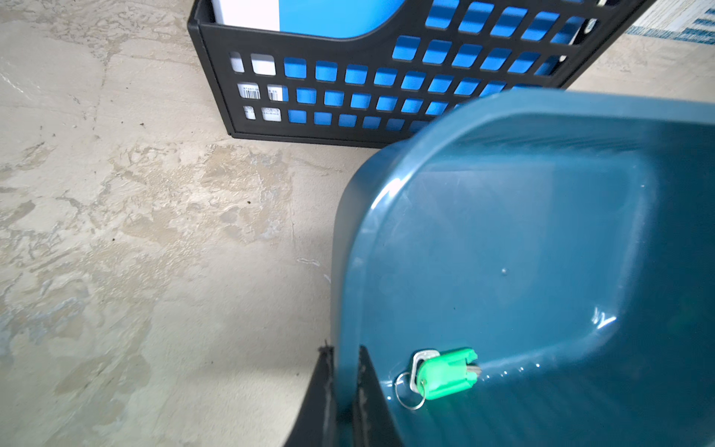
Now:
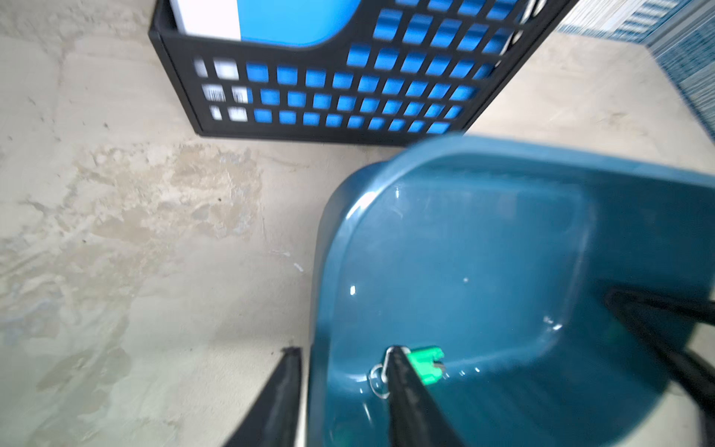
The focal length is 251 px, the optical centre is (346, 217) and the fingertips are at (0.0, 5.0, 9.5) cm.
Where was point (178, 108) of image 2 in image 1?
[213, 109]
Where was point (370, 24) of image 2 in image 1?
[422, 13]
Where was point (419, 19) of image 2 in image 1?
[479, 7]
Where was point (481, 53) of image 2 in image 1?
[549, 43]
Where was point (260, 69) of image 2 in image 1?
[297, 66]
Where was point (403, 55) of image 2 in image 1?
[455, 49]
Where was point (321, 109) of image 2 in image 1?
[359, 109]
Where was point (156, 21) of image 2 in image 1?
[196, 14]
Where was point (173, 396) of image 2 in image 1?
[191, 413]
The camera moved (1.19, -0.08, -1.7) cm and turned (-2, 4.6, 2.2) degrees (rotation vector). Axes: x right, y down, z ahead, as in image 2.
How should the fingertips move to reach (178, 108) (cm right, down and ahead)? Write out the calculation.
Match in image 1: (213, 109)
Lens distortion: small
With the camera's turn undone = (213, 109) rotated by (2, -4.6, -2.2) degrees = (179, 99)
Disparity in y = 99 - 108 = -9 px, too small to triangulate
Estimated depth ≈ 23.0 cm
Right of the camera ≈ -15.4 cm
Down from the camera ≈ -9.3 cm
Offset = (right, down, depth) - fingertips = (-15.4, -9.3, 23.0) - (0.0, 5.0, 9.5) = (-15.4, -14.3, 13.5) cm
If I closed now, would that point be between the fingertips? no
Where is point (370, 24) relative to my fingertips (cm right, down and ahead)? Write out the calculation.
Match in image 1: (422, 13)
Lens distortion: small
With the camera's turn undone = (422, 13) rotated by (2, -4.6, -2.2) degrees = (394, 0)
Disparity in x = 394 - 370 = 24 px
Pixels from centre = 394 - 346 = 48 px
Depth = (focal length * move right - pixels from centre * move ahead) / disparity = (251 * 1.19 - 48 * (-1.7)) / 24 = (298.69 - (-81.6)) / 24 = 380.29 / 24 = 15.8 cm
Right of the camera ≈ 1.6 cm
Down from the camera ≈ -11.3 cm
Offset = (right, down, depth) - fingertips = (1.6, -11.3, 15.8) - (0.0, 5.0, 9.5) = (1.6, -16.3, 6.3) cm
If I closed now, would that point be between the fingertips? no
